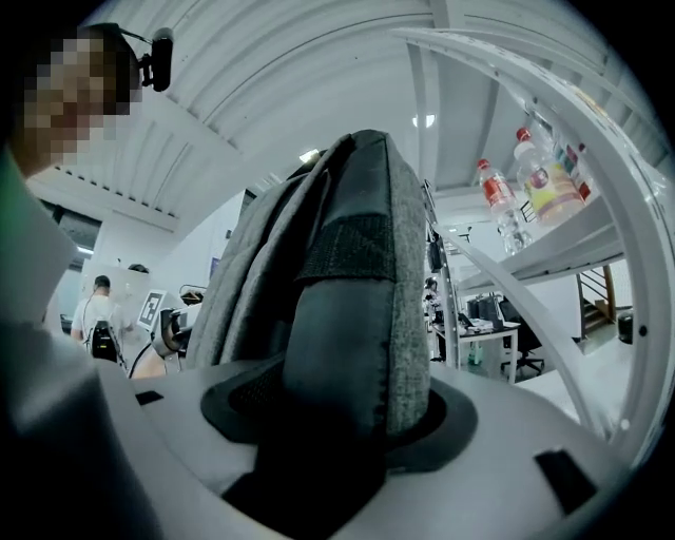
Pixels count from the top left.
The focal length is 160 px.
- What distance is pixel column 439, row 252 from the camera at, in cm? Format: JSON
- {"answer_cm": 51.8}
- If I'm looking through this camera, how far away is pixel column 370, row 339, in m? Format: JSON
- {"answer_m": 0.075}
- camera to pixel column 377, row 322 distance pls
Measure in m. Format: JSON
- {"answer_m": 0.077}
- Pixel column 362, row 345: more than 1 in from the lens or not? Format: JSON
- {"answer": true}
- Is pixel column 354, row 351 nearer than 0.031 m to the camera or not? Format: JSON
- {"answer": false}
